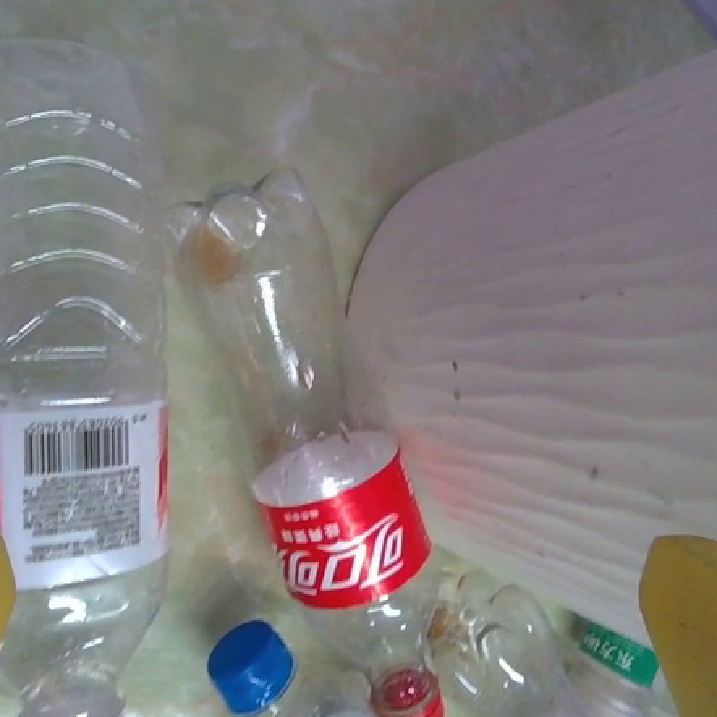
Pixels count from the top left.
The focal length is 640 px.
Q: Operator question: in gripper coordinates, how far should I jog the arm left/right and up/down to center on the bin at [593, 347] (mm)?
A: right 75 millimetres, down 20 millimetres
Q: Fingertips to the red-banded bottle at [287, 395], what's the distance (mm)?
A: 187 millimetres
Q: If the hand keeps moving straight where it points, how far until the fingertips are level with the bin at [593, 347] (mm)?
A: 87 millimetres
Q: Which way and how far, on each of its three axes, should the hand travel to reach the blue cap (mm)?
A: left 28 millimetres, down 152 millimetres, forward 76 millimetres
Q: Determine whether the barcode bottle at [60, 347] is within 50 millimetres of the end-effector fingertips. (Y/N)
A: N
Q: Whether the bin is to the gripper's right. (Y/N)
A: Y
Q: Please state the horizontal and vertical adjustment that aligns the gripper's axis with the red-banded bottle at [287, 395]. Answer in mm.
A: left 18 millimetres, down 91 millimetres
